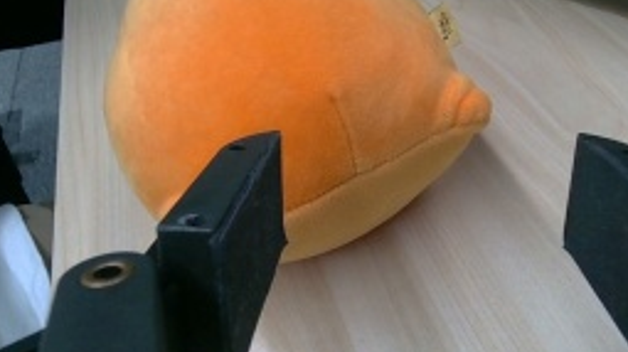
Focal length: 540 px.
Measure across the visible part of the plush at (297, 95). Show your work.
True span ≈ 12.2 cm
Endpoints: (118, 34), (460, 152)
Apparent span = √((460 − 118)² + (152 − 34)²) = 362 px
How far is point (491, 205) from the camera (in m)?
0.218
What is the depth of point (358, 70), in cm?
15.8
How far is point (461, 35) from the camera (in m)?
0.301
